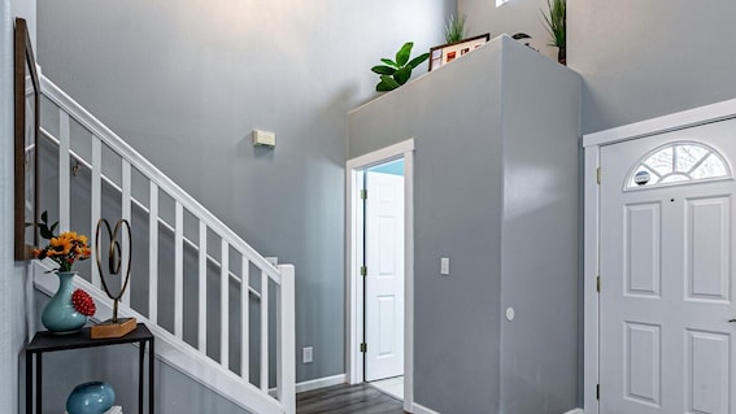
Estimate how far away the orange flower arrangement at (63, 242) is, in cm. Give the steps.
Edge pixels: (32, 224), (88, 259)
Actual size ≈ 24.3 cm
Apparent size = √((88 - 32)² + (259 - 224)²) = 66 px
Focal length ≈ 430 px
Distance = focal length × actual size / apparent size = 430 × 24.3 / 66 = 158.3 cm
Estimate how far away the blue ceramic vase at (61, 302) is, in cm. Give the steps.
Edge pixels: (64, 271), (64, 333)
Actual size ≈ 22.7 cm
Apparent size = 333 - 271 = 62 px
Distance = focal length × actual size / apparent size = 430 × 22.7 / 62 = 157.4 cm
